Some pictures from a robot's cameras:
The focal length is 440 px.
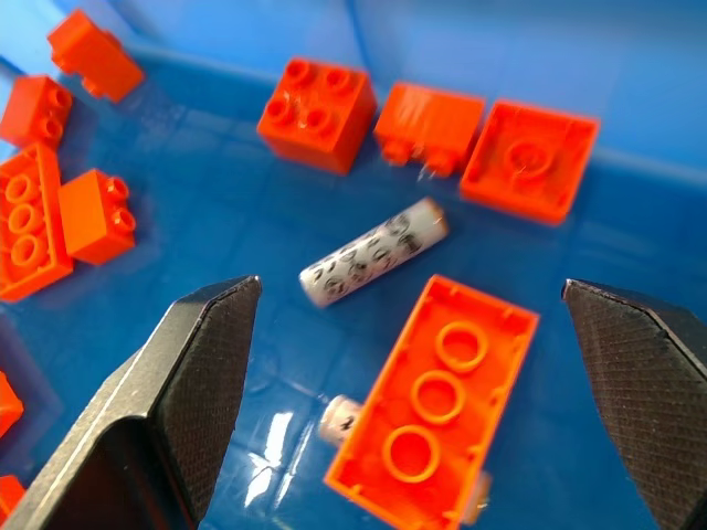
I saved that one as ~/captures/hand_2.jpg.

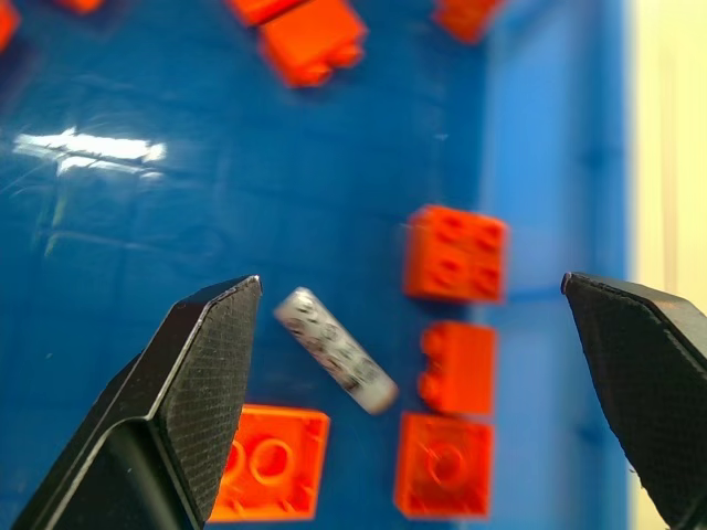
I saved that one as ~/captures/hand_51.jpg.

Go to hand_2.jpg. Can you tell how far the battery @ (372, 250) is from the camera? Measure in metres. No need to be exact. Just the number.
0.14
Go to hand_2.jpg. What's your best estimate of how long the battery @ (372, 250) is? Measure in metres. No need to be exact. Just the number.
0.05
